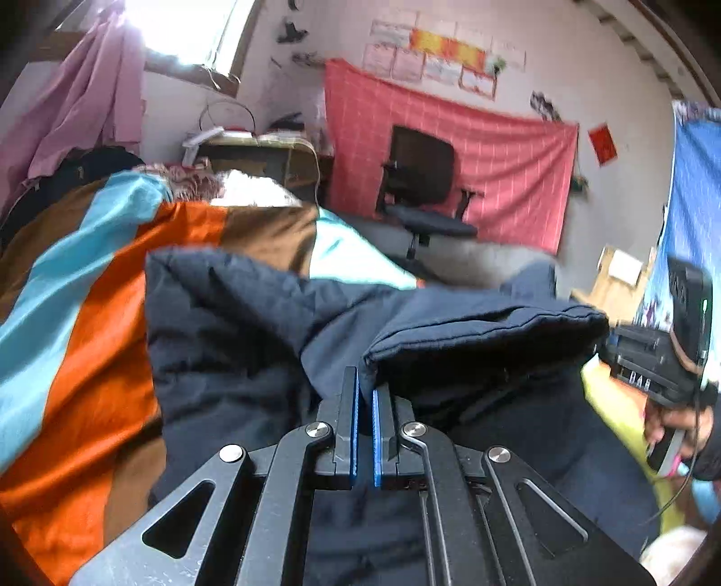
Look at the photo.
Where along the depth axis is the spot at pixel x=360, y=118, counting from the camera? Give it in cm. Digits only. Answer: 146.2
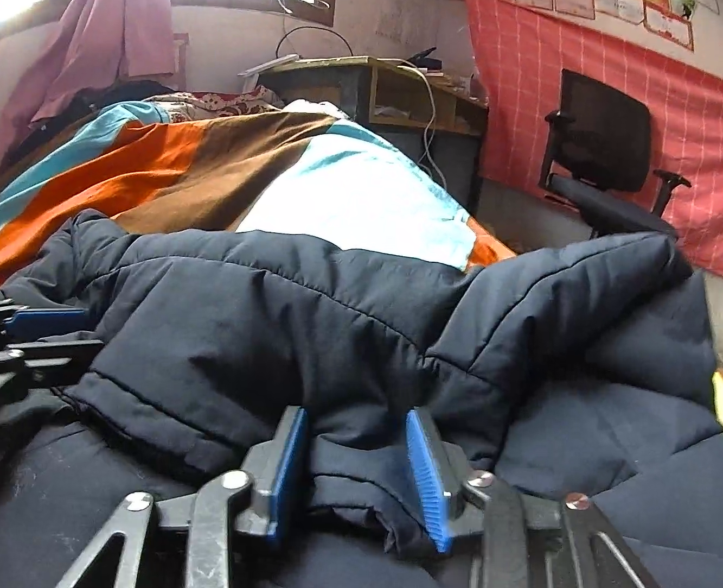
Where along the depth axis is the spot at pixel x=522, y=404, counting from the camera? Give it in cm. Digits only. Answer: 11.9
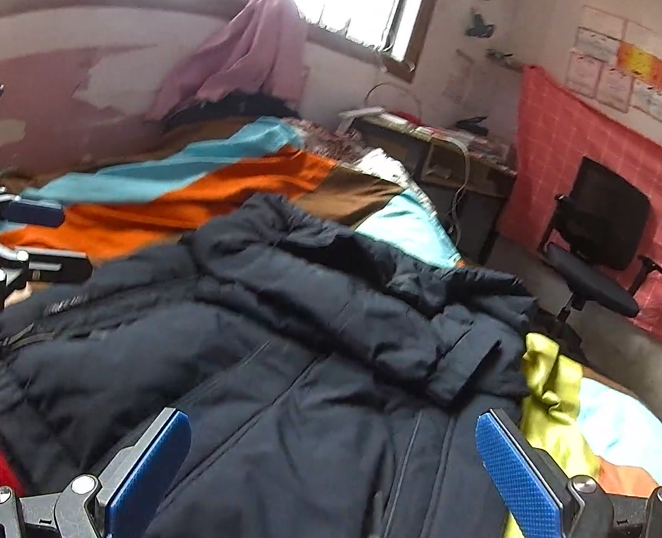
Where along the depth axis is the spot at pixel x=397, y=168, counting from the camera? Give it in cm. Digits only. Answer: 91.7
